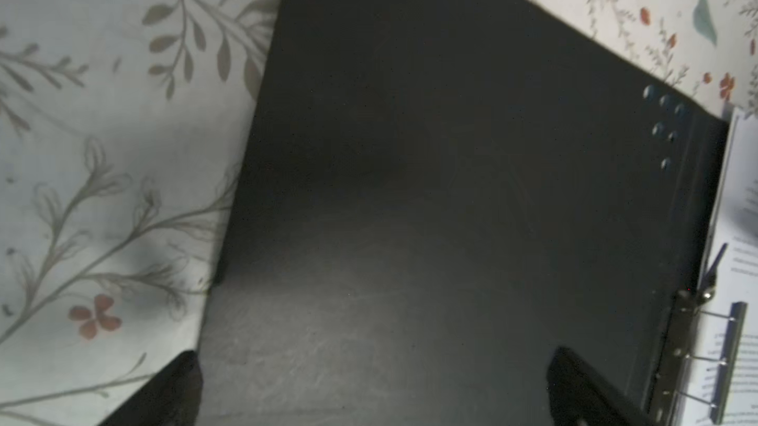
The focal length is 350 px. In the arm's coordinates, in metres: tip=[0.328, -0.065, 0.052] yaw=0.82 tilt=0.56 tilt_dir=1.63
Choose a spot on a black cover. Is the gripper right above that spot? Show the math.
Black cover: pixel (466, 225)
Going straight down, the gripper lands at: (329, 308)
Error right in the image ≈ 0.060 m
Error up in the image ≈ 0.023 m
Image right, in the arm's axes = (cos(yaw), sin(yaw)) = (cos(0.82), sin(0.82)) = (0.682, 0.731)
Image up, in the arm's axes = (-sin(yaw), cos(yaw)) = (-0.731, 0.682)
Move = error right × image right + error up × image up = 0.060 × (0.682, 0.731) + 0.023 × (-0.731, 0.682) = (0.024, 0.060) m
New position = tip + move = (0.328, -0.065) + (0.024, 0.060) = (0.352, -0.005) m
Distance to move = √(0.024² + 0.060²) = 0.065 m
Lined up (within 0.02 m)? 0.065 ≥ 0.02, so no
